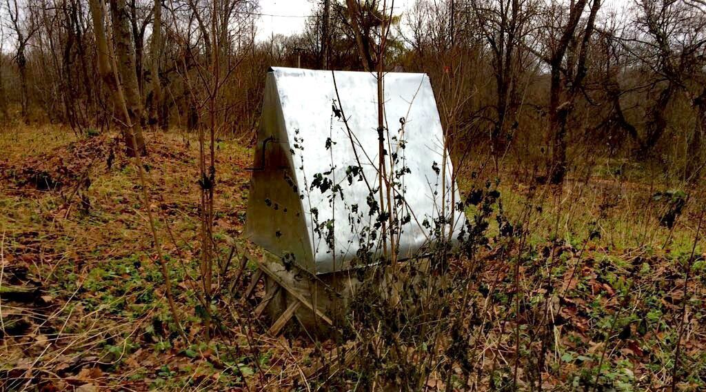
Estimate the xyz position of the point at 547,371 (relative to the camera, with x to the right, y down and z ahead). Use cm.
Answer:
(121, 109, 257)

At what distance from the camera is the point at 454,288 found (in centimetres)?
225

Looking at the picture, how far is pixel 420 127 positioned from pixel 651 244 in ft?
9.15

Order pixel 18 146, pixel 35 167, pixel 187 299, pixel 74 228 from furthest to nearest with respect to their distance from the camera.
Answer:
pixel 18 146 > pixel 35 167 > pixel 74 228 > pixel 187 299

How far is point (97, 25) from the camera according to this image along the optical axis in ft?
18.7

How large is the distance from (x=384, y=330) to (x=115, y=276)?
2903 millimetres

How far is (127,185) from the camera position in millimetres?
5891

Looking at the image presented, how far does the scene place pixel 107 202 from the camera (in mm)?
5242

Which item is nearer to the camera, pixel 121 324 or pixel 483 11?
pixel 121 324

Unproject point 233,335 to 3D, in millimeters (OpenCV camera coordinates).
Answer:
(-907, 1059, 3137)

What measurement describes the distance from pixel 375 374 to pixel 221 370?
4.93 ft

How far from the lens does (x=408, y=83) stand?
366 centimetres

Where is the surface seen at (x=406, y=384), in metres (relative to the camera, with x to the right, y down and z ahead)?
(0.22, 0.78, 1.72)

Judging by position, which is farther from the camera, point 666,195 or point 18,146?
point 18,146

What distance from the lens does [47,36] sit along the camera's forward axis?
515 inches

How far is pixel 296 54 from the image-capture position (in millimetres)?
14891

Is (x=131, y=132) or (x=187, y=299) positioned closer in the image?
(x=131, y=132)

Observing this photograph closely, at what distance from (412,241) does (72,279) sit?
2870 millimetres

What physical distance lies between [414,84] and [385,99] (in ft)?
1.41

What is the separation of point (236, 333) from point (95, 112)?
954 cm

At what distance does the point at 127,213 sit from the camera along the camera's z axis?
5098mm

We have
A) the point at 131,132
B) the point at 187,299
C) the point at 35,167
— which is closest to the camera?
the point at 131,132

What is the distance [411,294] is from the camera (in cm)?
223
